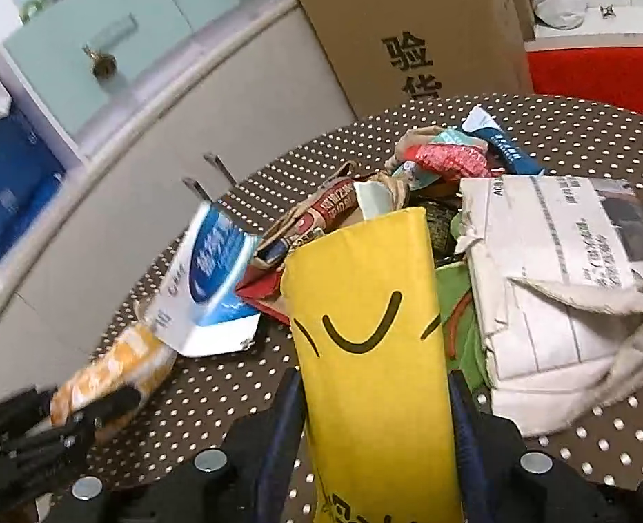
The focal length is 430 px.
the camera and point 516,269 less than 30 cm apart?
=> yep
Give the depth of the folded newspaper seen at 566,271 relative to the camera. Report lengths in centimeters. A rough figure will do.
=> approximately 17 cm
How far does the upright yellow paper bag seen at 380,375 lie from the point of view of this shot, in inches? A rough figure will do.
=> approximately 4 in
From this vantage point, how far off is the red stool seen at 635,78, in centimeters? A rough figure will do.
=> approximately 92 cm
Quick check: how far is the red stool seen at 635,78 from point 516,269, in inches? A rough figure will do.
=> approximately 49 in
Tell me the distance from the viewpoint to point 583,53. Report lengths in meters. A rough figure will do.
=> approximately 0.96 m
